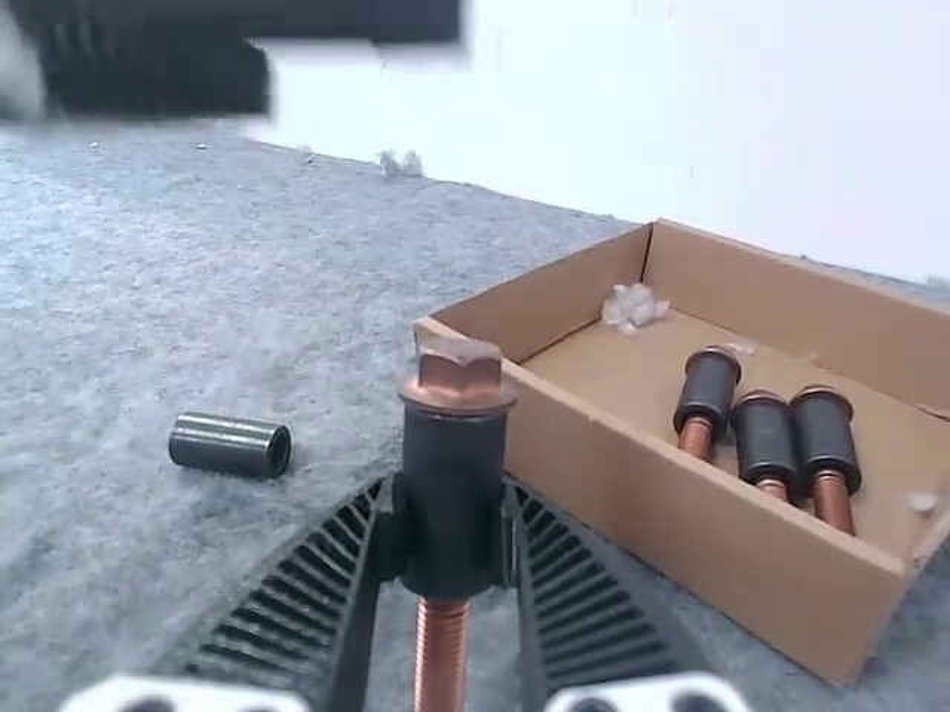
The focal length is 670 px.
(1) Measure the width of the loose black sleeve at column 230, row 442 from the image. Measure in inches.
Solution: 0.7 in
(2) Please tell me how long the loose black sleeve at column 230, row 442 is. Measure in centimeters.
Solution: 3.5 cm
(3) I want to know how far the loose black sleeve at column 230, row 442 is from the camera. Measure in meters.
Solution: 0.203 m
